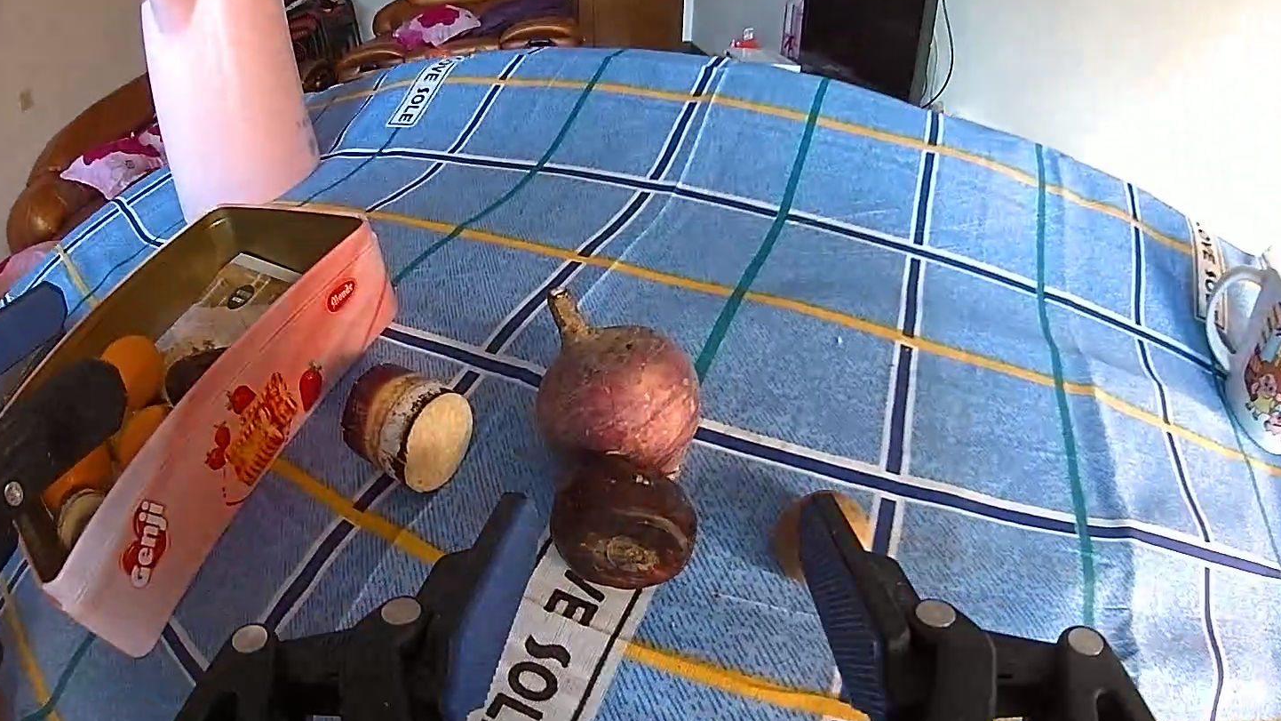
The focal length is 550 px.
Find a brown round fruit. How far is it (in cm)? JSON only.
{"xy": [620, 522], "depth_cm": 12.7}
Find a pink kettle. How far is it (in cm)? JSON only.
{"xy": [235, 125], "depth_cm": 28.3}
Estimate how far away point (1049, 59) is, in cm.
91.1
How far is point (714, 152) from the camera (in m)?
0.311
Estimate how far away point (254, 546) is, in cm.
13.7
